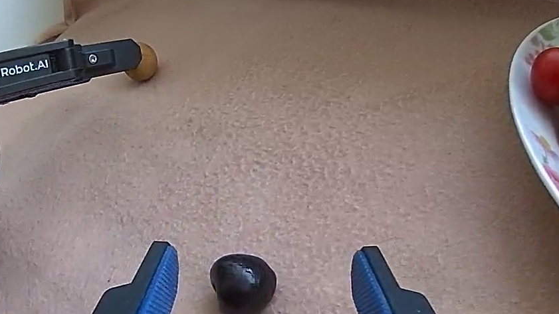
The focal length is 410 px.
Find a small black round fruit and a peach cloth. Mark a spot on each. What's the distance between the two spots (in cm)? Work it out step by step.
Small black round fruit: at (244, 283), depth: about 14.0 cm
Peach cloth: at (311, 121), depth: about 21.0 cm
Offset in the image plane: about 6.9 cm
Depth offset = 21.0 - 14.0 = 7.0 cm
Straight-line distance = sqrt(offset in the image plane^2 + depth offset^2) = sqrt(6.9^2 + 7.0^2) = 9.8 cm
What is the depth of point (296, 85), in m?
0.23
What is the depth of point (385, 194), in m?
0.17
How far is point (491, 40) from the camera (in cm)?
21.1
